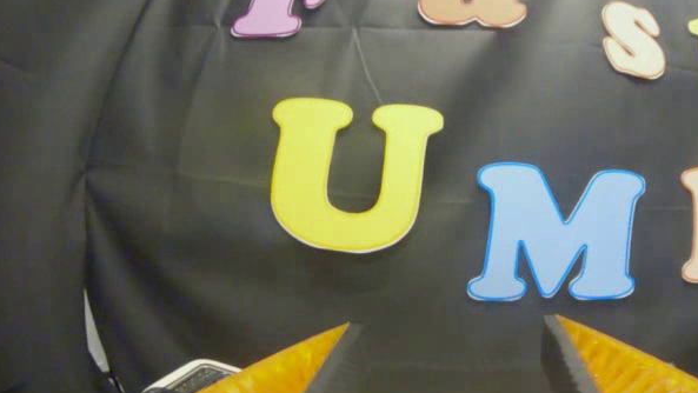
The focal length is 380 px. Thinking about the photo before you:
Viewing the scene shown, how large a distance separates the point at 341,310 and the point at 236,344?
0.289 metres

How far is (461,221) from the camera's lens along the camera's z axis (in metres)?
0.707

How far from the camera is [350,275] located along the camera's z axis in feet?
2.434

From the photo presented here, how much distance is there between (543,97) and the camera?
0.688m

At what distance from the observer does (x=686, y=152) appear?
0.598m

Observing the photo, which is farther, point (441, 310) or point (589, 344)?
point (441, 310)

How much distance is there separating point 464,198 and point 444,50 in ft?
1.216

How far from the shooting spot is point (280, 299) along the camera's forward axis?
30.24 inches

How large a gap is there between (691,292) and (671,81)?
1.965 feet

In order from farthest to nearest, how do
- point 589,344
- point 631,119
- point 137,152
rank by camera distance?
point 137,152 → point 631,119 → point 589,344

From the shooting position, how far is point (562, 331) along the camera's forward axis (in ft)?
0.407

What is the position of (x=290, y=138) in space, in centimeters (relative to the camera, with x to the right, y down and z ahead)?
(-12.5, -13.3, 76.9)

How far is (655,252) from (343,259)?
0.672 m

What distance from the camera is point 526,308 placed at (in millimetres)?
677

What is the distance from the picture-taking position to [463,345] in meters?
0.704

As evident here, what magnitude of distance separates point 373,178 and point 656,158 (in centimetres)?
63.3

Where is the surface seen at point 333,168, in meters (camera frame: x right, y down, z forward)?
(-0.032, -0.063, 0.767)

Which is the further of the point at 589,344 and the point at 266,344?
the point at 266,344

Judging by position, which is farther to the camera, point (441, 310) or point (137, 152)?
point (137, 152)

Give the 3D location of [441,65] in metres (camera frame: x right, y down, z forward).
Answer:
(0.190, -0.319, 0.740)

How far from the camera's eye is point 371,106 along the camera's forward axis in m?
0.760

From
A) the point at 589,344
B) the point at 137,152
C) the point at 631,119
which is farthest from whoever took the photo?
the point at 137,152

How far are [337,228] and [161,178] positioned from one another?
0.444 m
